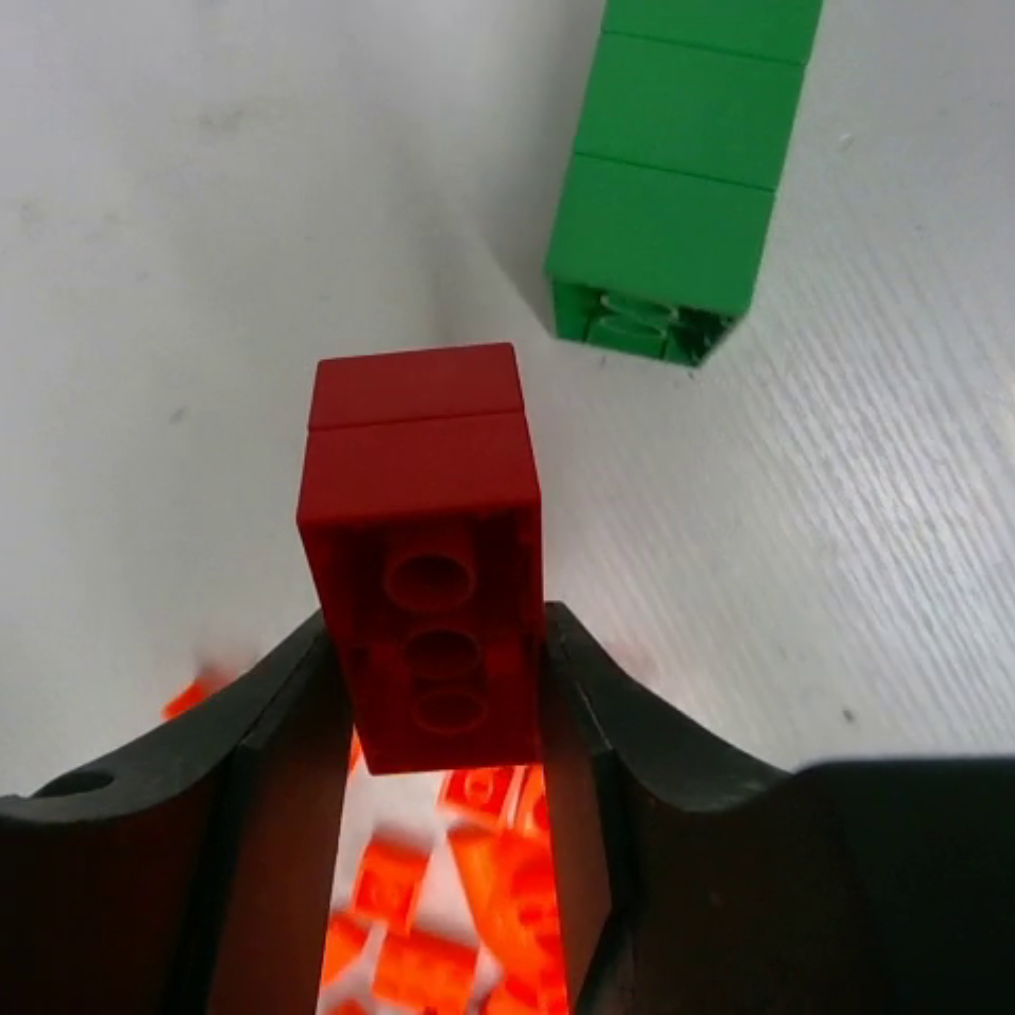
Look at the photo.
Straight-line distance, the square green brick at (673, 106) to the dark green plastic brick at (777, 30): 0.7 in.
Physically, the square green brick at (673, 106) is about 1.2 in in length.
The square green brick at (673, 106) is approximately 0.7 in in width.
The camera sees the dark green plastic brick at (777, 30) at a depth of 4.8 in.
